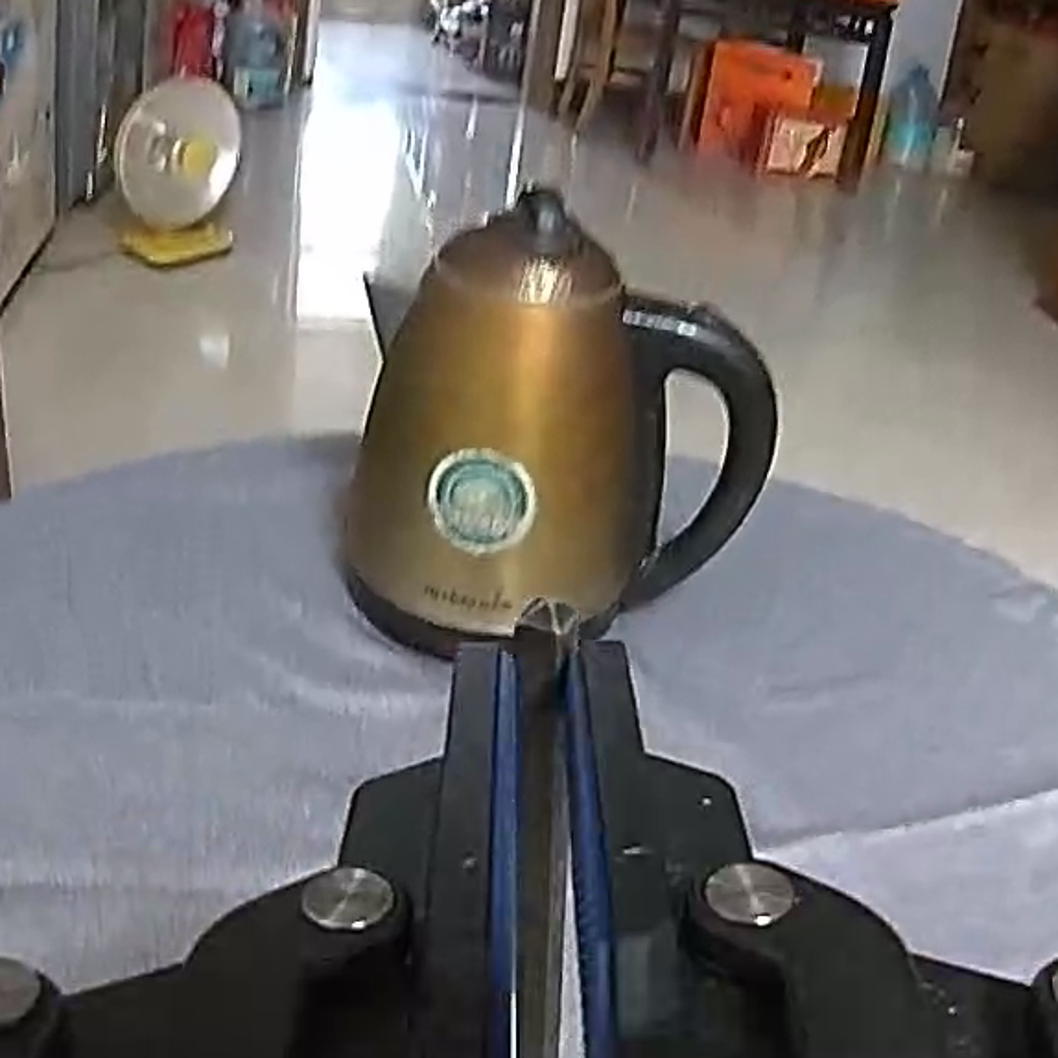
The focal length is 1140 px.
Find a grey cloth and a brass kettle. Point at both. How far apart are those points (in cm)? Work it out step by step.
Grey cloth: pixel (96, 714), depth ≈ 49.7 cm
Brass kettle: pixel (505, 481), depth ≈ 53.5 cm
Gap across the image ≈ 22.4 cm
Depth gap = 53.5 − 49.7 = 3.8 cm
Total distance = √(gap across the image² + depth gap²) = √(22.4² + 3.8²) = 22.7 cm
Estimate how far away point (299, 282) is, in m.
2.606
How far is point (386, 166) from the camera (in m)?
3.579
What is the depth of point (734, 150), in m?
4.344
